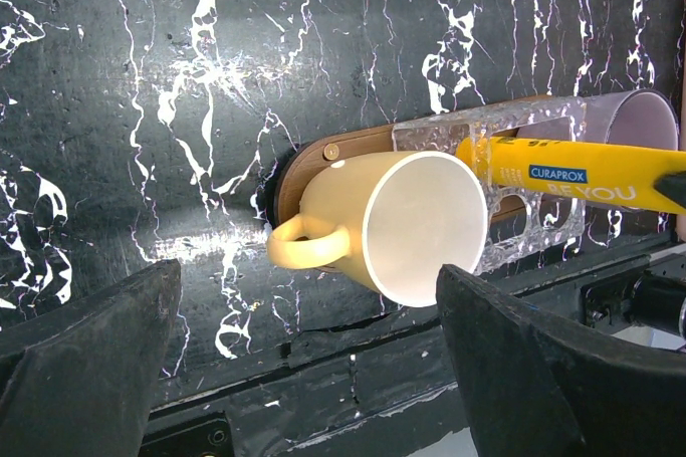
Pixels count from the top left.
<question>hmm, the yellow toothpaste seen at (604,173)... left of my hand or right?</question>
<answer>right</answer>
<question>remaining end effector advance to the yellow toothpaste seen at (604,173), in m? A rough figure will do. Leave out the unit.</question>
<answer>0.07</answer>
